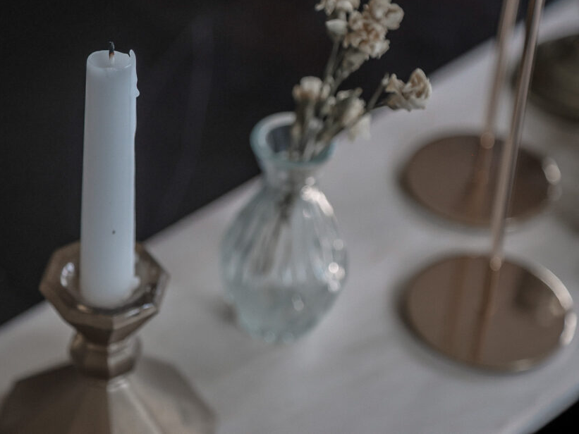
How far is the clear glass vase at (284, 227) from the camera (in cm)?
77.1
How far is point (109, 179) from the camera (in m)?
0.634
